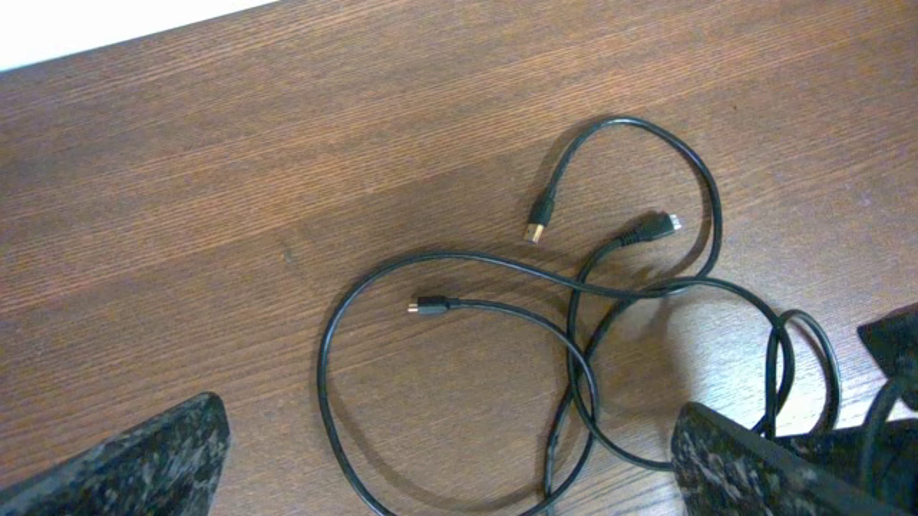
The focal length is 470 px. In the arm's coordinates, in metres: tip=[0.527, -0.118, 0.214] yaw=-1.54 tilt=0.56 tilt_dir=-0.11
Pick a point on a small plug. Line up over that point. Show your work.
Small plug: pixel (428, 306)
Spot straight below the gripper: (428, 340)
Offset right in the picture ≈ 0.000 m
Offset up in the picture ≈ 0.024 m
Picture right, in the arm's axes = (cos(yaw), sin(yaw)) = (cos(-1.54), sin(-1.54)) = (0.031, -1.000)
Picture up, in the arm's axes = (-sin(yaw), cos(yaw)) = (1.000, 0.031)
Move = offset right · picture right + offset up · picture up = 0.000 · (0.031, -1.000) + 0.024 · (1.000, 0.031) = (0.024, 0.001) m
Goal = tip + move = (0.527, -0.118) + (0.024, 0.001) = (0.551, -0.117) m
Length of the move = √(0.024² + 0.001²) = 0.024 m
Lined up before the move (within 0.02 m)? 0.024 ≥ 0.02, so no
